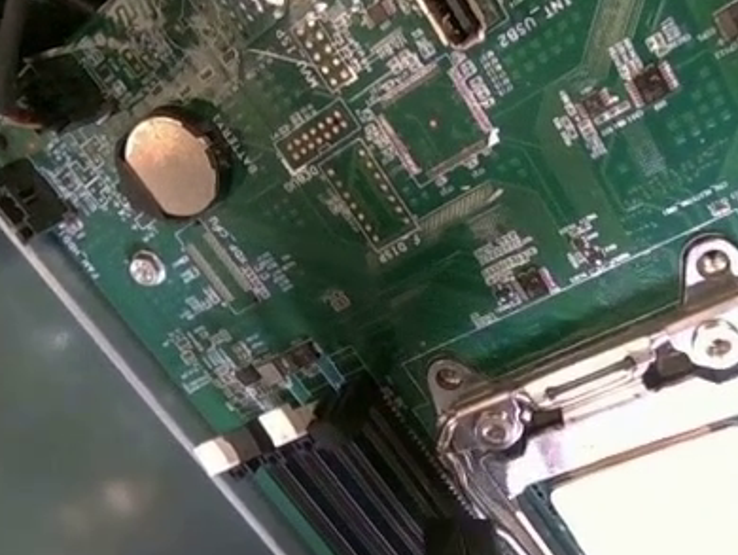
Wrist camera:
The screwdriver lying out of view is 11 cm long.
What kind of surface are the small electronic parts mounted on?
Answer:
A green circuit board
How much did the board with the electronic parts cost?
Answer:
The photo can't show what the board cost.
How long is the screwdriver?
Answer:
11 cm
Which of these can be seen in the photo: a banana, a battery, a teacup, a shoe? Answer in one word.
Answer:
Battery
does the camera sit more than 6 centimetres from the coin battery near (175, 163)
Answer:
Yep.
